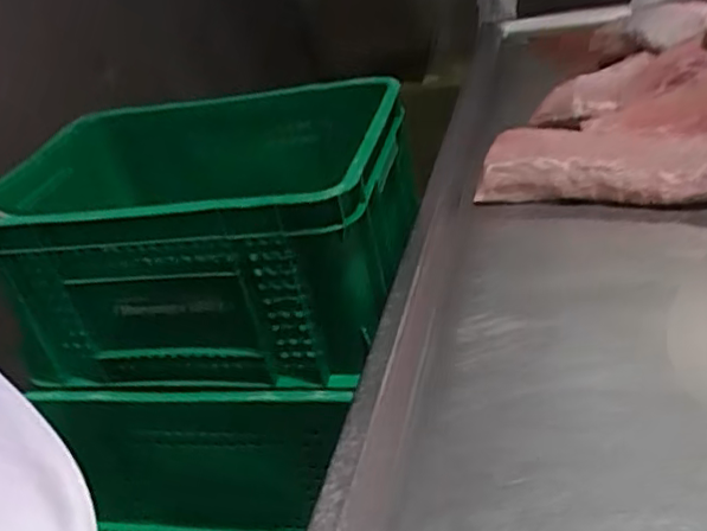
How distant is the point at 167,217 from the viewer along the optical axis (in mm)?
817

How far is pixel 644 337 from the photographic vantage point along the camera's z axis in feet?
2.570

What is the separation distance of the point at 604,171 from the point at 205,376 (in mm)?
667

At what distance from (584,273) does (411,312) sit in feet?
0.782

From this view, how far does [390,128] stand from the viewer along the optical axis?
1.088 meters

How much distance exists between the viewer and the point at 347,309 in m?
0.859

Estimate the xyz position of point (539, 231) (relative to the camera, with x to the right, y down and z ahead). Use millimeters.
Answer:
(264, -48, 1043)

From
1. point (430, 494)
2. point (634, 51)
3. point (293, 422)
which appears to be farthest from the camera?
point (634, 51)

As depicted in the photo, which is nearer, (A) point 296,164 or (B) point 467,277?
(B) point 467,277

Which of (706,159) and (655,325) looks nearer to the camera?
(655,325)

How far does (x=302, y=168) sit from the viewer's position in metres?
1.256

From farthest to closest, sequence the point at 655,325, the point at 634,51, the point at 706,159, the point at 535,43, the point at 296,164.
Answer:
the point at 535,43 > the point at 634,51 > the point at 296,164 > the point at 706,159 > the point at 655,325

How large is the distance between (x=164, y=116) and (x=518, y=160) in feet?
1.845

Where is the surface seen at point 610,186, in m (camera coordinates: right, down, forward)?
(0.387, -0.118, 1.105)

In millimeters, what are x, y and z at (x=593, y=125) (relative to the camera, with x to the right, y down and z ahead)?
(442, -258, 1349)

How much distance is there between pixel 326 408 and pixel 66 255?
1.168 feet

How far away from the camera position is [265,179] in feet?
4.148

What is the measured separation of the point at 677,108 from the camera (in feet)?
4.269

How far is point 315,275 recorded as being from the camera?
82.8 cm

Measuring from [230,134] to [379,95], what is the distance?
10.01 inches

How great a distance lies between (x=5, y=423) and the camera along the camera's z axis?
209 millimetres

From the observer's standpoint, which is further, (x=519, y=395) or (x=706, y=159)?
(x=706, y=159)

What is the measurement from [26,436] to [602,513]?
0.505 metres
